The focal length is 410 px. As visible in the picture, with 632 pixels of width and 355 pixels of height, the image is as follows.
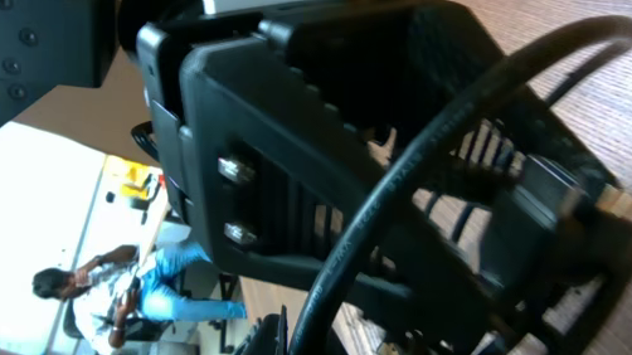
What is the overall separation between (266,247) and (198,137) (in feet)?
0.11

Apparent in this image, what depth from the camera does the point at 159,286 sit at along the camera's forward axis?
7.208 feet

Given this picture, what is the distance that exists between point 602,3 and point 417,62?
218 millimetres

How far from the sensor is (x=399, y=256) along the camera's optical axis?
0.254 feet

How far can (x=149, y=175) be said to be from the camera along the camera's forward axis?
238.3 centimetres

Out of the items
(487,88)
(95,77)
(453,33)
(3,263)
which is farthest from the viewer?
(3,263)

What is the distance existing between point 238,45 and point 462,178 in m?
0.08

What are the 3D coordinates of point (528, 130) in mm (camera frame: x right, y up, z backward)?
(57, 13, -111)

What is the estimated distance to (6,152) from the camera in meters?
2.39

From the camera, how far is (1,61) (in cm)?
15.3

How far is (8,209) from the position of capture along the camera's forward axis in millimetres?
2435

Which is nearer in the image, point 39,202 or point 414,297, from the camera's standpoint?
point 414,297

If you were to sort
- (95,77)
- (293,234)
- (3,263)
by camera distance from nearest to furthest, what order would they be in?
(293,234) < (95,77) < (3,263)

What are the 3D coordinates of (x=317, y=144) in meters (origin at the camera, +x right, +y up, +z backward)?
(0.000, 0.007, -0.081)

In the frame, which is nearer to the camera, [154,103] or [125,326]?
[154,103]

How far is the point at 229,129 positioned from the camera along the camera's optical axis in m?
0.09

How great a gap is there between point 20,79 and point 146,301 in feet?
7.46

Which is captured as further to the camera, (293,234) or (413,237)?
(293,234)

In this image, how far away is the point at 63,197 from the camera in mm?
2512

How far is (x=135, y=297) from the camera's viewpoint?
2.20m

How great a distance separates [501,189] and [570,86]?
200mm

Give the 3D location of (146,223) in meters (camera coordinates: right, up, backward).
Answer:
(-0.974, -0.265, -2.301)

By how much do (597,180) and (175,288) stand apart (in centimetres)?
246.6
